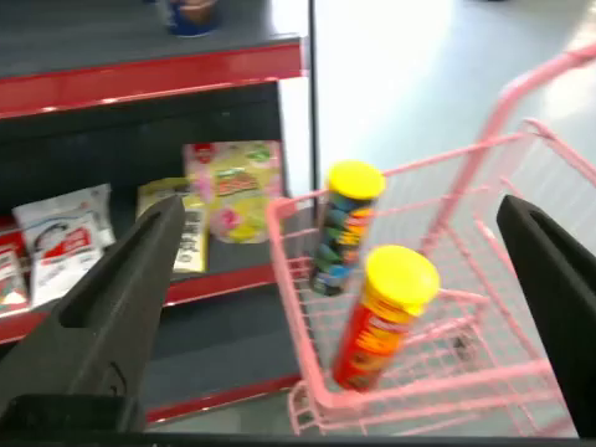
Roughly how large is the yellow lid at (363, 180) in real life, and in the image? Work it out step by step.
Real size ≈ 6.7 cm
Opposite edges: (329, 175), (384, 184)
Apparent size = √((384 - 329)² + (184 - 175)²) = 56 px
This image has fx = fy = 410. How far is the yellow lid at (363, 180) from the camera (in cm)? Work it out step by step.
Distance = focal length · real size / apparent size = 410 · 6.7 / 56 = 49.1 cm
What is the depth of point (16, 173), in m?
0.850
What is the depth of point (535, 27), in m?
3.165
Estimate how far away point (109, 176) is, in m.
0.907
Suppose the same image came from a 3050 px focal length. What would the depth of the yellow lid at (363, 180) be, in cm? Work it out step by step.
Distance = focal length · real size / apparent size = 3050 · 6.7 / 56 = 364.9 cm
